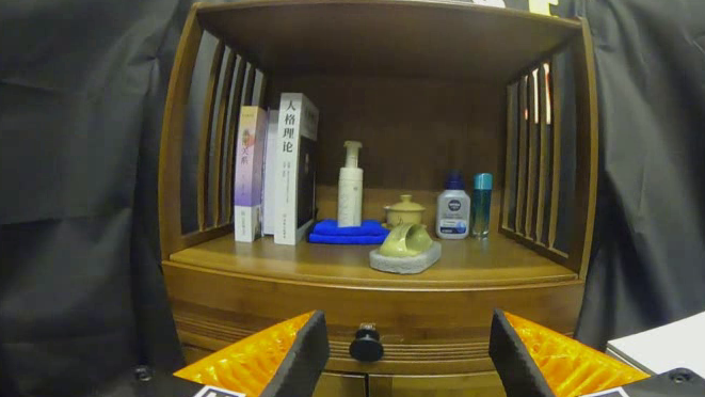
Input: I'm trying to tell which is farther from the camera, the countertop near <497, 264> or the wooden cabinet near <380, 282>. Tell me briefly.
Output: Farther: the countertop
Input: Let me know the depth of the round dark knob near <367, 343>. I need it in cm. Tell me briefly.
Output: 33.6 cm from the camera.
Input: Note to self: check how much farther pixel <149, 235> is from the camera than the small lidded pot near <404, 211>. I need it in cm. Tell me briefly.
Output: Depth difference is 27.2 cm.
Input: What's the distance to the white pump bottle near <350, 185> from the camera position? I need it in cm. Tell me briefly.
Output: About 62.9 cm.
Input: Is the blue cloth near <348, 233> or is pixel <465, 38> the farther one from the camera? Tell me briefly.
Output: My answer is the blue cloth near <348, 233>.
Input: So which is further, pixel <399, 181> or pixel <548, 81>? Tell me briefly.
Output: pixel <399, 181>
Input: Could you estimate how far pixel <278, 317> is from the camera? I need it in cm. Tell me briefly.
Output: Maybe 38.8 cm.
